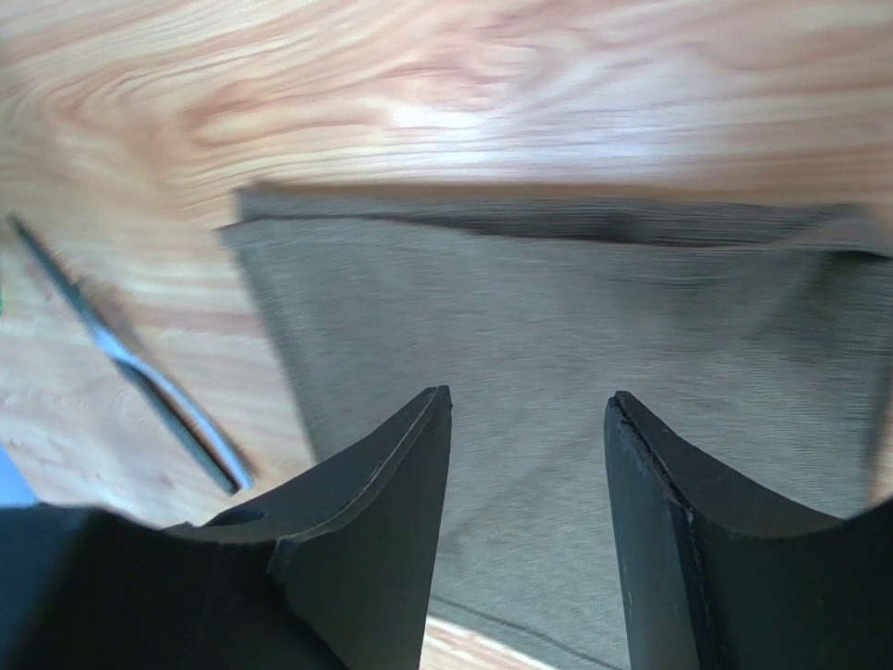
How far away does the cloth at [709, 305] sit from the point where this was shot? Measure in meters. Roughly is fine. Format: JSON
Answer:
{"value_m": 0.17}
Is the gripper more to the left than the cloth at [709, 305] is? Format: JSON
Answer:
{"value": true}
